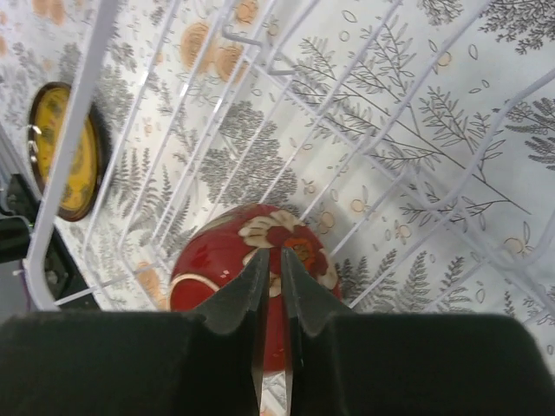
Q1. Of the point at x=247, y=94 and the point at x=92, y=181, which has the smaller depth?
A1. point at x=247, y=94

Q2. So how far away from us is the point at x=57, y=159 in this picture (millimetres)? No need to be exact. Number only.
A2. 201

Q3. Tell me how far into the scene the point at x=3, y=282 sits, measured from the camera. Report lengths in millimetres. No need to be exact. Number only.
A3. 621

Q4. I want to know how far the point at x=490, y=369 is from the camera. Report lengths in millimetres. No need to be exact. Number only.
A4. 31

Q5. How far does the camera sit from the point at x=200, y=292 (millimetres)? No need to be exact. Number only.
A5. 176

Q6. How far is the point at x=3, y=282 located from the point at x=57, y=159 (millimetres)? No need to be exact. Number only.
A6. 586

